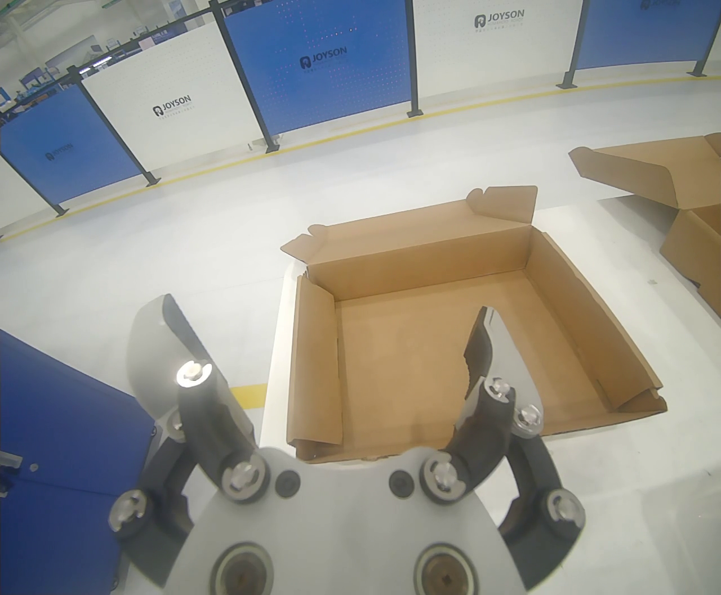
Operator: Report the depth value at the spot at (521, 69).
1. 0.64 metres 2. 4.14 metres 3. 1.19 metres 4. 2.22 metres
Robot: 4. 2.22 metres
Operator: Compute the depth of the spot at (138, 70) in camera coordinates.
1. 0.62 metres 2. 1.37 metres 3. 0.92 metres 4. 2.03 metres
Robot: 4. 2.03 metres
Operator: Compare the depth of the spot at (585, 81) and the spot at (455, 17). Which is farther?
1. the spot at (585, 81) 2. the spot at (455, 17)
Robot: 1. the spot at (585, 81)
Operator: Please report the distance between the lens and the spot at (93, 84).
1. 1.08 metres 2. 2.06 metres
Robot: 2. 2.06 metres
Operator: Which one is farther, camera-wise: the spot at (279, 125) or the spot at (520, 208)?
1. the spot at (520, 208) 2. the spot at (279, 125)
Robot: 2. the spot at (279, 125)
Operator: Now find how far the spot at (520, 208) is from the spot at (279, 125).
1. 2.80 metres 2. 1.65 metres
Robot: 1. 2.80 metres
